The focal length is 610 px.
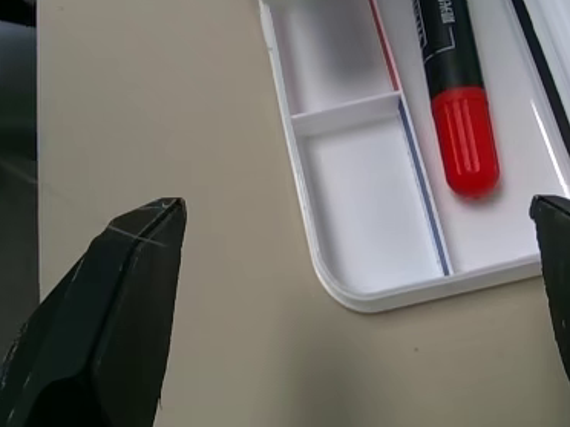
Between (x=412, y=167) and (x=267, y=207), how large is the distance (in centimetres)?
4.9

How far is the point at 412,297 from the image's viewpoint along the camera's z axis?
0.18 metres

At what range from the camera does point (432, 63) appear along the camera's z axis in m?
0.19

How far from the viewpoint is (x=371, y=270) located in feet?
0.60

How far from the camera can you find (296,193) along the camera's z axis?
19.9 centimetres

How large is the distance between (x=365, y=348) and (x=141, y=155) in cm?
10.0

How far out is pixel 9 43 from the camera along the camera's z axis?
412 millimetres

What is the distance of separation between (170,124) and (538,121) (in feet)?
0.41

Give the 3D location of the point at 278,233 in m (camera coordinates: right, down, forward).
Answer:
(-0.002, 0.006, 0.196)

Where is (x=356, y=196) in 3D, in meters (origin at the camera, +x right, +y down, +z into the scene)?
(0.023, -0.005, 0.192)

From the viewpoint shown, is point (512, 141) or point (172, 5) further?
point (172, 5)

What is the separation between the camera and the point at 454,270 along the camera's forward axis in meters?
0.18

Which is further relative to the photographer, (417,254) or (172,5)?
(172,5)

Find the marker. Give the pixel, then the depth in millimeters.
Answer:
(443, 25), 191 millimeters

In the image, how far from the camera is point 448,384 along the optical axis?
174 mm

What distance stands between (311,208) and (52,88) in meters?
0.11

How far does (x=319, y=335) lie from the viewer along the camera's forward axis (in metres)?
0.18
